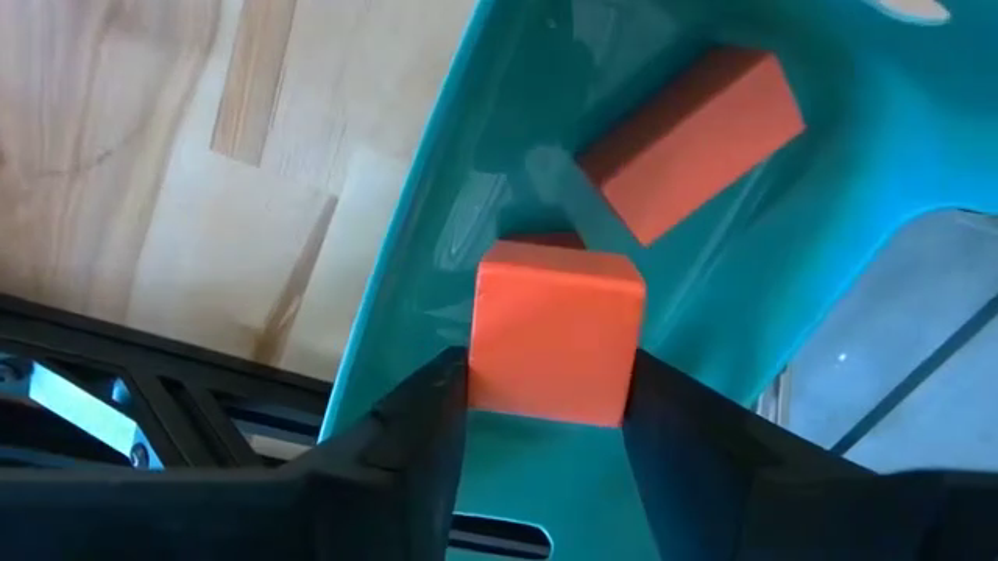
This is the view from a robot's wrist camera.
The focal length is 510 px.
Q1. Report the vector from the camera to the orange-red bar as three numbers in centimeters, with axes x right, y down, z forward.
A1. (5.7, -4.4, 15.0)

